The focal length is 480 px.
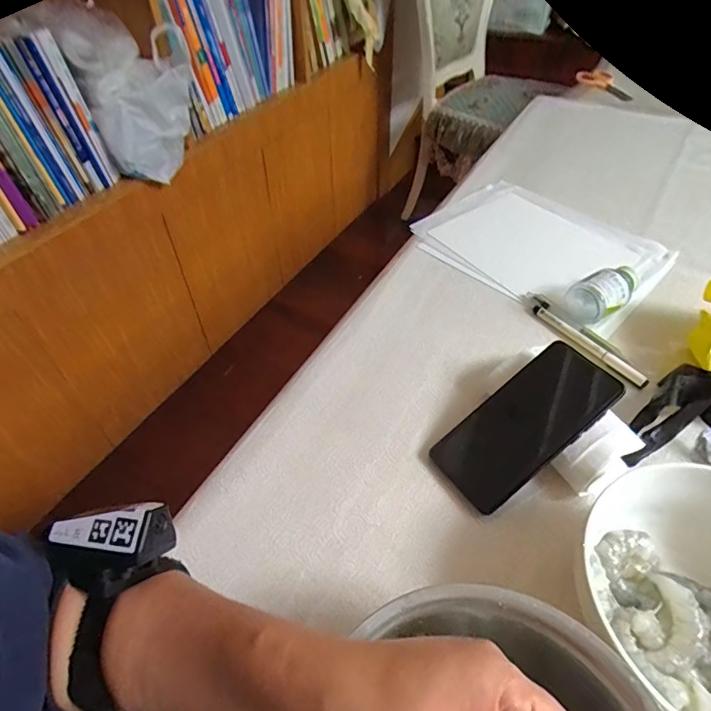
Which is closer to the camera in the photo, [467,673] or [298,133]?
[467,673]

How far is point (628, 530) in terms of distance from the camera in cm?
37.0

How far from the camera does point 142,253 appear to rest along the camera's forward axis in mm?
1223

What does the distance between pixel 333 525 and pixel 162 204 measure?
3.583 feet

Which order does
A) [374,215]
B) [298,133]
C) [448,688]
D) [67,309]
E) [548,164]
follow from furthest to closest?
[374,215], [298,133], [67,309], [548,164], [448,688]

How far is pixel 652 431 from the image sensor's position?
1.411 ft

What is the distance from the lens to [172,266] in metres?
1.350

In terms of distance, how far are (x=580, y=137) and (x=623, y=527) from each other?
78.5cm

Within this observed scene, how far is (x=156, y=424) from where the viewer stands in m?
1.421

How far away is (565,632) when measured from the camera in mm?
279

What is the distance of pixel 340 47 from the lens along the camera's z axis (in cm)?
164.4

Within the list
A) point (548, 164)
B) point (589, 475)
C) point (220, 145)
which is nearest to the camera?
point (589, 475)

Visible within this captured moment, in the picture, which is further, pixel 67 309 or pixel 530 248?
pixel 67 309

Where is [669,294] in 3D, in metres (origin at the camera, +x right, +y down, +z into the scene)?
(0.391, -0.076, 0.600)

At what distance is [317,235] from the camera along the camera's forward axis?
6.960ft

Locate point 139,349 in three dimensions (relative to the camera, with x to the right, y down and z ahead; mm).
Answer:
(-583, -15, 1301)

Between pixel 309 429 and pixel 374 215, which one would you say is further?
pixel 374 215

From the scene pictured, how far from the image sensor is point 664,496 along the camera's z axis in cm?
36.6

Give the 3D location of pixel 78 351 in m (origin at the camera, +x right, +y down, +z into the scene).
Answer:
(-0.663, -0.008, 1.154)

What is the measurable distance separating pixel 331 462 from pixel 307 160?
1.629m

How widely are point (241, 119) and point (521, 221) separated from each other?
1003 millimetres

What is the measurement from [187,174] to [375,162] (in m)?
1.209

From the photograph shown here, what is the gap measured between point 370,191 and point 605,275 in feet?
6.469
